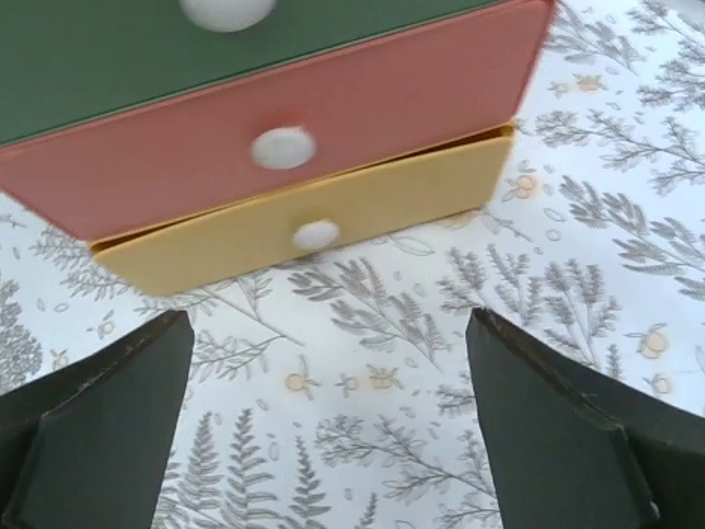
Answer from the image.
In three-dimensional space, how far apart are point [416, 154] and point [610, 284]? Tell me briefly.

The Euclidean distance from point [416, 154] to point [610, 284] measures 13.0 cm.

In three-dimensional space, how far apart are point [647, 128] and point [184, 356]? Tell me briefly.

The Euclidean distance from point [647, 128] to point [184, 356] measures 28.5 cm.

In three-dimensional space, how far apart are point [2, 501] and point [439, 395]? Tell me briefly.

The Euclidean distance from point [2, 501] to point [439, 395] measures 23.5 cm.

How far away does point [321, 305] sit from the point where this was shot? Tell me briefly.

In camera coordinates, point [321, 305] has a depth of 30.3 cm.

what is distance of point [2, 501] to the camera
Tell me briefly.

From where the picture was taken, point [2, 501] is about 6.6 cm away.

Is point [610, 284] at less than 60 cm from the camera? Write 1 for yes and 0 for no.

1

